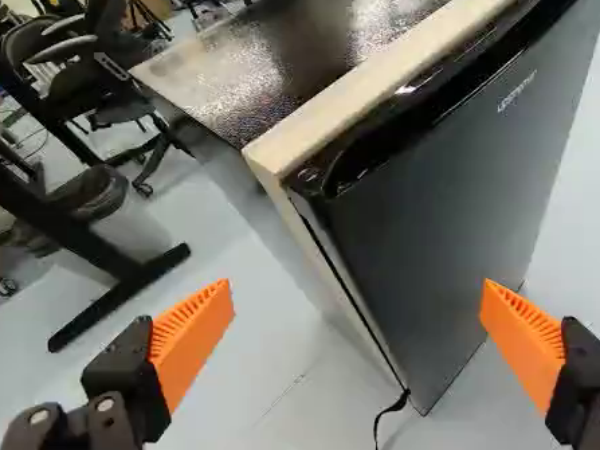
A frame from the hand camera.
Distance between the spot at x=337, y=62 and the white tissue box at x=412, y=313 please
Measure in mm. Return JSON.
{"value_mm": null}

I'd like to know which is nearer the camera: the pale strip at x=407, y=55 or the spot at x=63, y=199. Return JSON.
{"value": "pale strip at x=407, y=55"}

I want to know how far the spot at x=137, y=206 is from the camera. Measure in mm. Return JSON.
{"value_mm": 1339}

